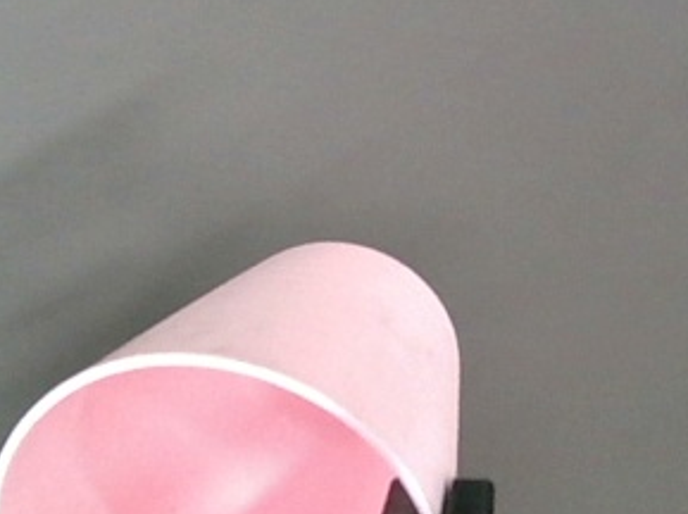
the spot at pixel (413,232) depth from viewpoint: 56.4 centimetres
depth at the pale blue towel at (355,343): not in frame
measured depth of the spot at pixel (170,46): 53.1 centimetres
cup position in the image: (251,446)
